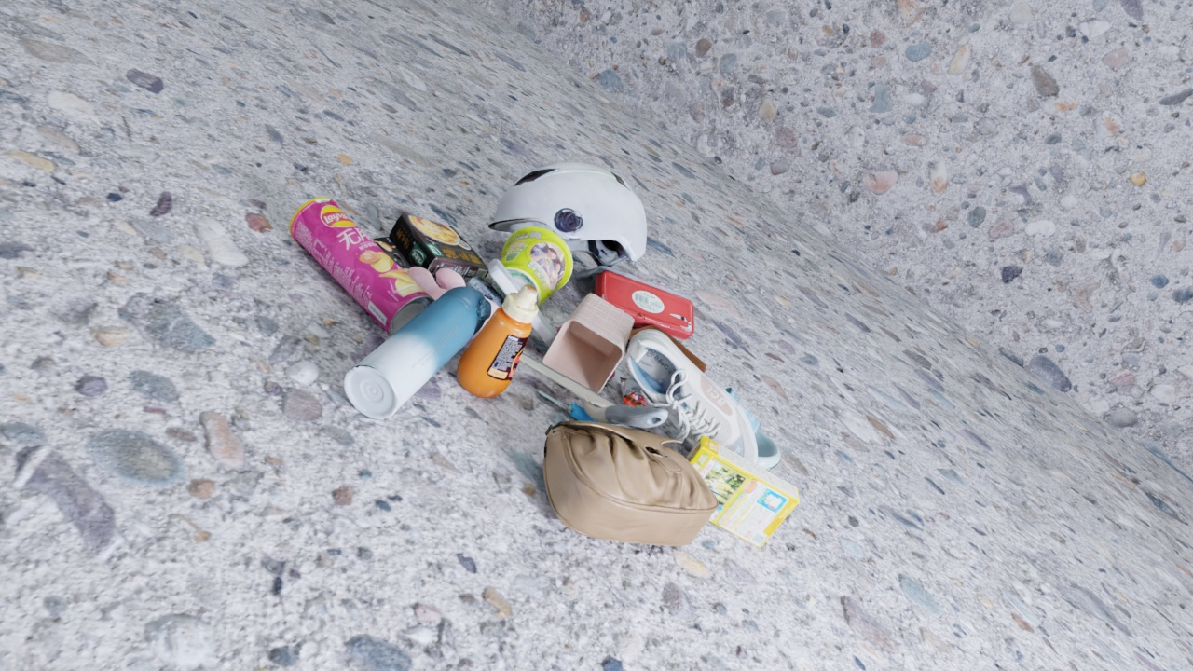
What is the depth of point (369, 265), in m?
1.025
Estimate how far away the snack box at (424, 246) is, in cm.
122.8
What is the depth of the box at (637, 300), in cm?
147.2
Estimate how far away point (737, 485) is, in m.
1.030
